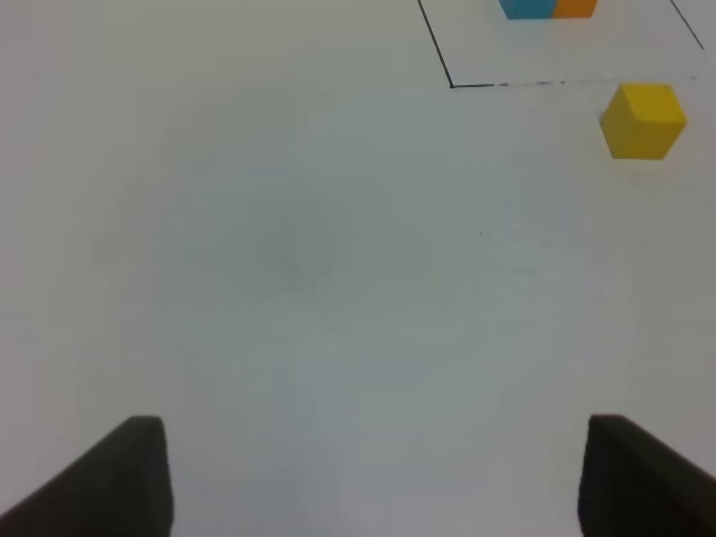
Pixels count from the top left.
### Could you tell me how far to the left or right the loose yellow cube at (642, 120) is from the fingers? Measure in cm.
right: 19.3 centimeters

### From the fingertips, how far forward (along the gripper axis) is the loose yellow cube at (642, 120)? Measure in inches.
14.8 inches

